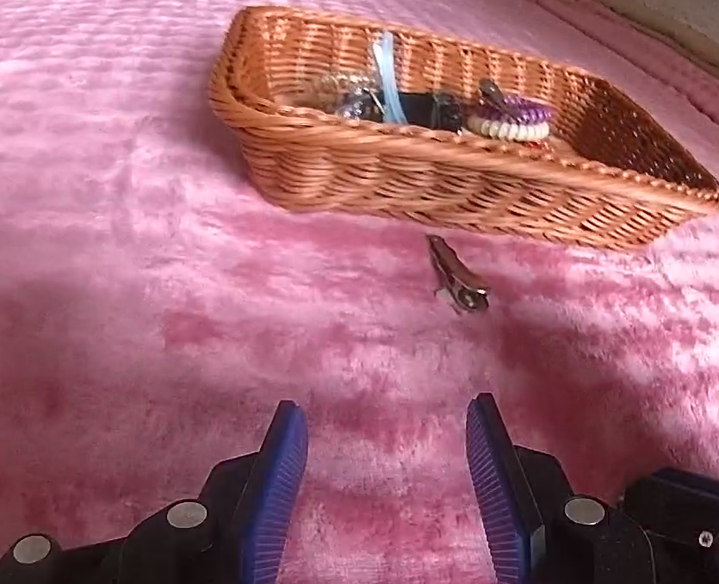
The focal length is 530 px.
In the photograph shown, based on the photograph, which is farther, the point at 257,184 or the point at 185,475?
the point at 257,184

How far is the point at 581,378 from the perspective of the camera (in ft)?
0.673

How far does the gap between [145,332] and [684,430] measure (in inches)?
8.65

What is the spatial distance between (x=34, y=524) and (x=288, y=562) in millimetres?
72

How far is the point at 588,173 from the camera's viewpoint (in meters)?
0.221

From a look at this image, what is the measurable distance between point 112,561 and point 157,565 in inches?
0.46

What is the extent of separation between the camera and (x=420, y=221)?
0.266m

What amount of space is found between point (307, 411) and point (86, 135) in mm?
211

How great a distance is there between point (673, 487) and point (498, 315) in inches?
4.18

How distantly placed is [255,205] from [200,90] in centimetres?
13.7

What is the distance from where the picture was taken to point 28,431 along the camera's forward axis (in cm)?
13.5

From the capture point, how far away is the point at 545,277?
25.4cm

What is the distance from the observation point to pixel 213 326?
0.609ft

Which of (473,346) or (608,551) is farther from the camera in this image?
(473,346)

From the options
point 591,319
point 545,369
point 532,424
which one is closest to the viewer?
point 532,424

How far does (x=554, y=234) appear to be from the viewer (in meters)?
0.281

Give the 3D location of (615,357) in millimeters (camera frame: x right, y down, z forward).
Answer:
(115, 30, 219)

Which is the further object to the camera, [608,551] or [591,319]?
[591,319]

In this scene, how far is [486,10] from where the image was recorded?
0.841 metres

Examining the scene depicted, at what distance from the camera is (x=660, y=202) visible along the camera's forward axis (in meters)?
0.235

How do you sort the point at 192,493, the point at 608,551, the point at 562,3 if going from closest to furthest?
the point at 608,551, the point at 192,493, the point at 562,3

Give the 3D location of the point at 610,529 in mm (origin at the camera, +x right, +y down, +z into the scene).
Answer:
(38, 37, 69)

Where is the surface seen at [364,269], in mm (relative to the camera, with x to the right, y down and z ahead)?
(2, -10, 230)
